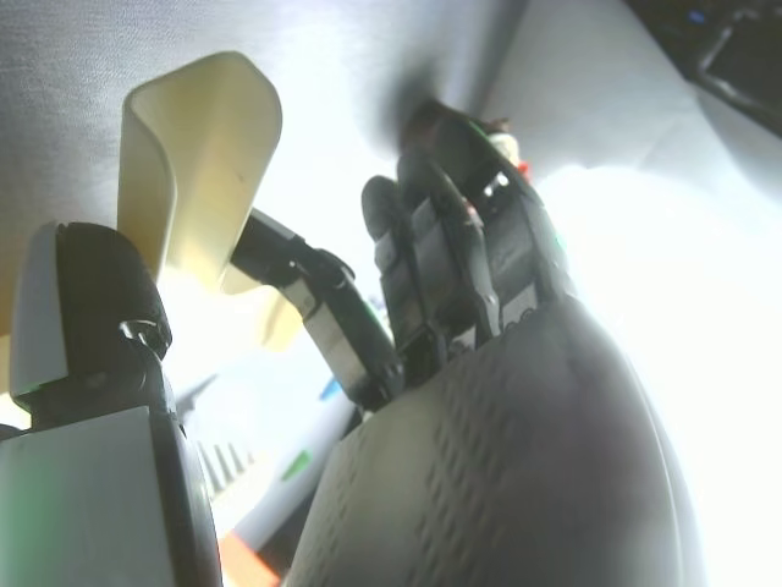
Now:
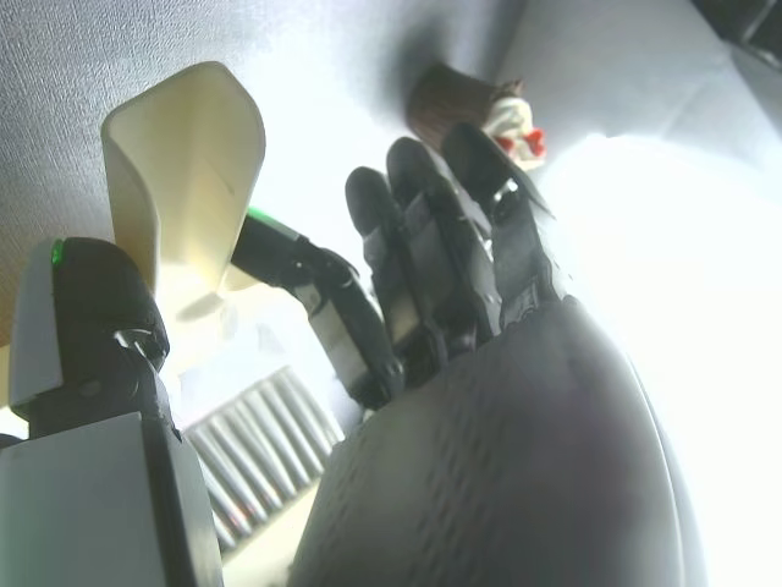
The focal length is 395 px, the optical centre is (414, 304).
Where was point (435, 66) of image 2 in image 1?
[428, 102]
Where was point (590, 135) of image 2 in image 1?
[571, 166]
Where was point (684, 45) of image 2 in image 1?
[653, 87]
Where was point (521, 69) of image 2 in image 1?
[504, 105]
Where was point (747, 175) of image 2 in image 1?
[713, 202]
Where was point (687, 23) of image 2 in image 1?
[655, 67]
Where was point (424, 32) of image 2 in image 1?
[420, 72]
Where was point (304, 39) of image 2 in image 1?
[314, 81]
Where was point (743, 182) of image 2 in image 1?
[710, 209]
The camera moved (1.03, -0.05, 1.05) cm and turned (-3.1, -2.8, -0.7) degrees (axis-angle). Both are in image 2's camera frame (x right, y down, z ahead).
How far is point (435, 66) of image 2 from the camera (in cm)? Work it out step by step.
In image 1: (428, 102)
Lens distortion: small
Corrected for the turn = (428, 102) rotated by (3.1, 2.8, 0.7) degrees = (451, 74)
Shift in x = 451 − 435 = 16 px
Pixels from centre = 451 − 414 = 37 px
Depth = (focal length × move right − pixels from centre × move ahead) ÷ shift = (395 × 1.03 − 37 × 1.05) ÷ 16 = (406.85 − 38.85) ÷ 16 = 368 ÷ 16 = 23.0 cm
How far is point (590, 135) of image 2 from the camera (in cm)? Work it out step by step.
In image 1: (571, 166)
Lens distortion: small
Corrected for the turn = (571, 166) rotated by (3.1, 2.8, 0.7) degrees = (599, 140)
Shift in x = 599 − 590 = 9 px, too small to triangulate
Depth ≈ 28.0 cm
